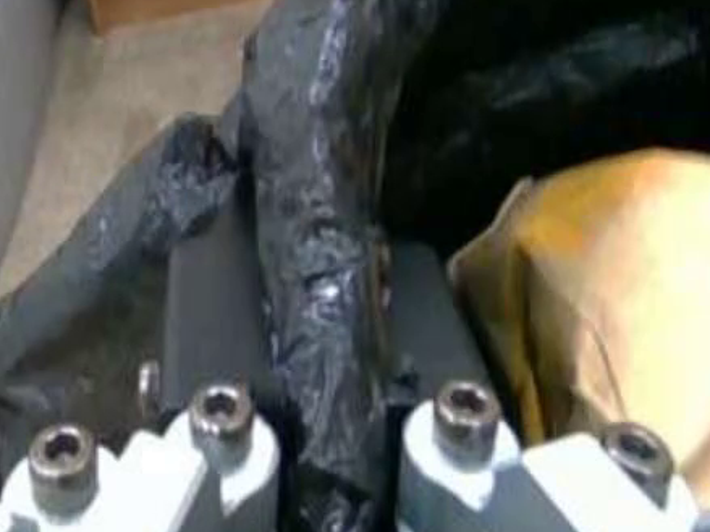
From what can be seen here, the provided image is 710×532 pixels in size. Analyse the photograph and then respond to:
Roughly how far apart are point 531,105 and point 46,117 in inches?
37.22

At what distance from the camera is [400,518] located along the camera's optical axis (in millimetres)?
99

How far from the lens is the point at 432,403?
0.101 metres

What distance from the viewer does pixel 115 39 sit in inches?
43.59

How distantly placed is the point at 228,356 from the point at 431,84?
0.266ft

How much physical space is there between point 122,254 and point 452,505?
7.0 cm

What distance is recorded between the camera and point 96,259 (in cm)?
13.8

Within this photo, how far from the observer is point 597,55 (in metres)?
0.186

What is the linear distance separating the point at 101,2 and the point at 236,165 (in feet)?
3.532

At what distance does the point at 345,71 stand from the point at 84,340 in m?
0.062

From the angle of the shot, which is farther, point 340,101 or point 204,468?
point 340,101

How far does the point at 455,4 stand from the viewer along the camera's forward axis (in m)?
0.151

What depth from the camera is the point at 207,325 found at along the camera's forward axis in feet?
0.354

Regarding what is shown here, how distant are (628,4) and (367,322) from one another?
110mm

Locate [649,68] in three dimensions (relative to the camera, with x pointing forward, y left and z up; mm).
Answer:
(192, -66, 34)

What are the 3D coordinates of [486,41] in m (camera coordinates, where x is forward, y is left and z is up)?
(0.171, -0.027, 0.035)

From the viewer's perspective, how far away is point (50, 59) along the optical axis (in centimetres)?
104.2

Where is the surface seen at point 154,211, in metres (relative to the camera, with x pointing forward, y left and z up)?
(0.133, 0.035, 0.007)

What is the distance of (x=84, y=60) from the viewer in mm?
1080

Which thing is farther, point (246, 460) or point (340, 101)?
point (340, 101)

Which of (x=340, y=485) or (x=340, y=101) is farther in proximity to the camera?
(x=340, y=101)
